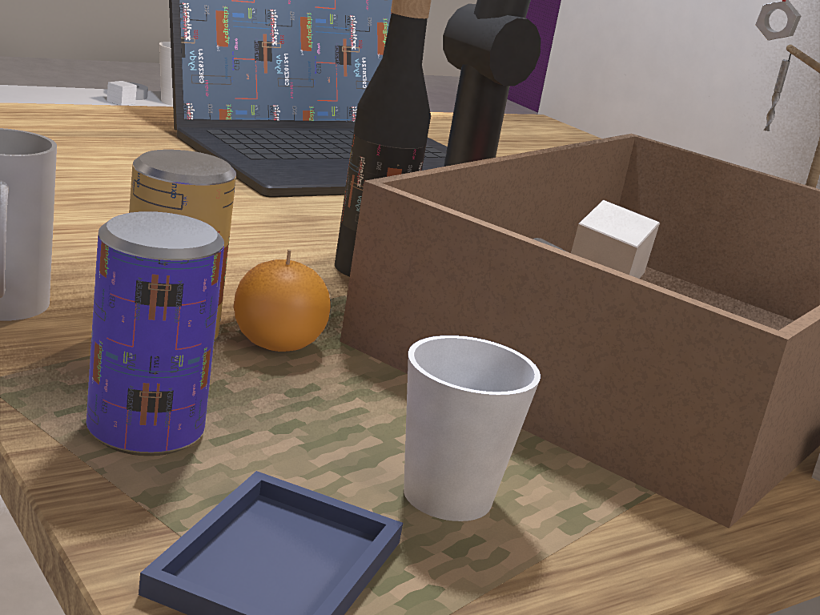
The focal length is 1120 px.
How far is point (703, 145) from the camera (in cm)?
147.9
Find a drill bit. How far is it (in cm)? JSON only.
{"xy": [777, 92], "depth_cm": 124.7}
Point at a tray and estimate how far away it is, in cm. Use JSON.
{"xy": [272, 554], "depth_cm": 54.7}
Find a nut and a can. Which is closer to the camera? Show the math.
Nut: at (765, 18), depth ≈ 101.3 cm
Can: at (153, 331), depth ≈ 58.6 cm
Compare the depths: 58.6 < 101.3
Closer to the camera: can
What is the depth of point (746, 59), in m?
1.411
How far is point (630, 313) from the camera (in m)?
0.658
